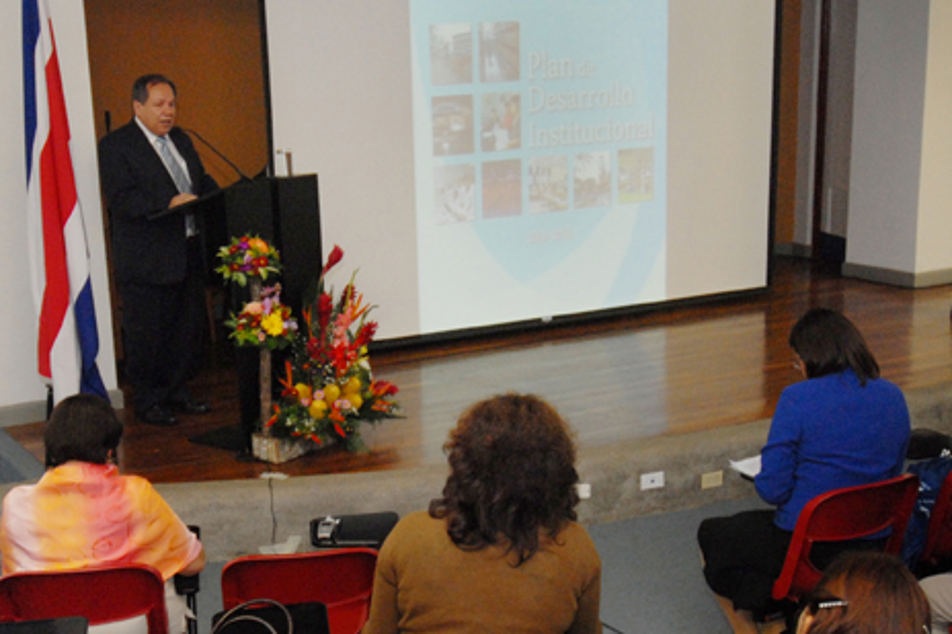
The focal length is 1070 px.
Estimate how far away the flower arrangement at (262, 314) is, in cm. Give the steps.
Opposite edges: (232, 340), (291, 309)
Real size ≈ 26.9 cm
Size in the image = √((291 - 232)² + (340 - 309)²) = 67 px
Distance = focal length · real size / size in the image = 1070 · 26.9 / 67 = 429.6 cm
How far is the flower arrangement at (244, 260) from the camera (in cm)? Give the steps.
Opposite edges: (215, 268), (281, 268)
Real size ≈ 26.7 cm
Size in the image = 281 - 215 = 66 px
Distance = focal length · real size / size in the image = 1070 · 26.7 / 66 = 432.9 cm
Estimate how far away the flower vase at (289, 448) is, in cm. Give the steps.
Opposite edges: (252, 435), (319, 447)
Real size ≈ 28.9 cm
Size in the image = √((319 - 252)² + (447 - 435)²) = 68 px
Distance = focal length · real size / size in the image = 1070 · 28.9 / 68 = 454.8 cm
